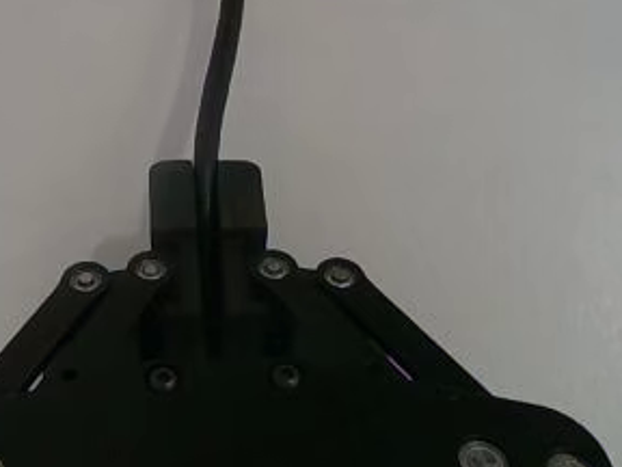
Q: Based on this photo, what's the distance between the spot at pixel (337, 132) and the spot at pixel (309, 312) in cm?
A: Approximately 6.6 cm.
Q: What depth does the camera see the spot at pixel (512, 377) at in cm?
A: About 18.8 cm.
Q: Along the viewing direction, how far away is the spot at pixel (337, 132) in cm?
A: Depth: 20.4 cm.
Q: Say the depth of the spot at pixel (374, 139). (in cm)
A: The spot at pixel (374, 139) sits about 20.4 cm away.
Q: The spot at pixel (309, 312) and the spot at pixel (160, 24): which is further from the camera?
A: Farther: the spot at pixel (160, 24)
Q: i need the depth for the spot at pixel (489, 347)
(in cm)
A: Roughly 19.0 cm from the viewpoint.
